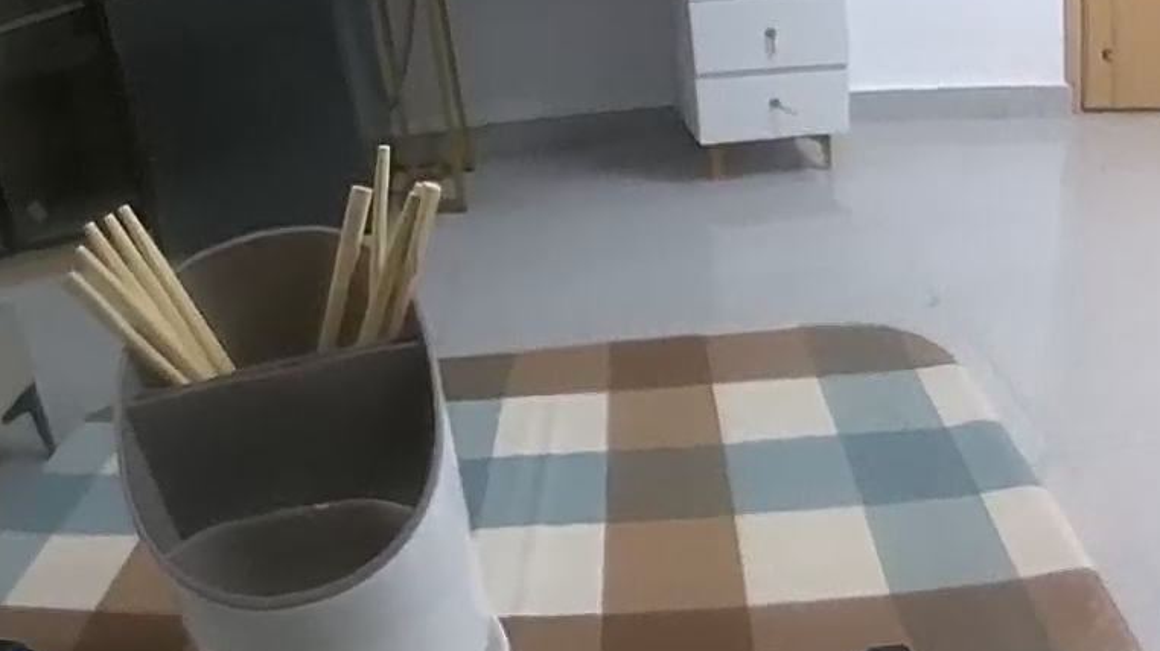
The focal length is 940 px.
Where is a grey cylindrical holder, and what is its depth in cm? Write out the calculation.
Position in the image: (294, 493)
Edges: (153, 553), (458, 477)
Size in the image = sqrt((458 - 153)^2 + (553 - 477)^2) = 314 px
Physical size ≈ 10.2 cm
Depth = focal length * physical size / size in the image = 940 * 10.2 / 314 = 30.5 cm
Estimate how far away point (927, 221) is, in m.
1.625
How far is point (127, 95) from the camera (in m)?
1.831
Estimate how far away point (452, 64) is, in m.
2.204
